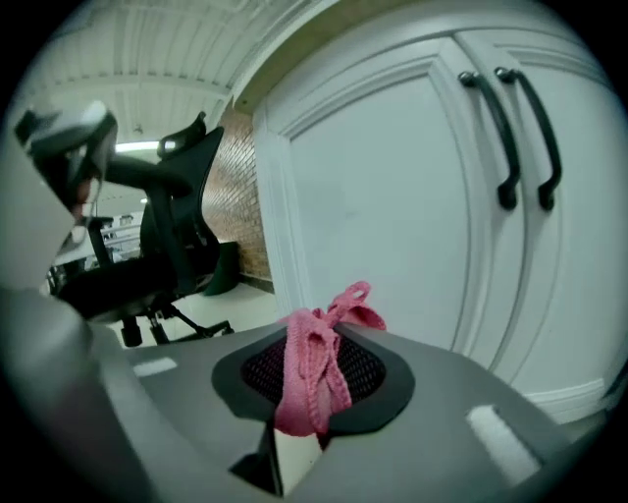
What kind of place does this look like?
An indoor room, possibly an office

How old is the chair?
I can't tell from the photo

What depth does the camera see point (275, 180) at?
Approximately 22.1cm.

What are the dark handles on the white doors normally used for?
Pulling the doors open

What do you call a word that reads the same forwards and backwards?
A palindrome

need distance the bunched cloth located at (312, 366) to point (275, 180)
Looks like 24.0cm.

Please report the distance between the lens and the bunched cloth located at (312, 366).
The bunched cloth located at (312, 366) sits about 7.2cm away.

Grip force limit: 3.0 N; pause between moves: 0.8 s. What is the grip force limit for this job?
3.0 N

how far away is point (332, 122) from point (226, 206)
Estimated: 208.6cm.

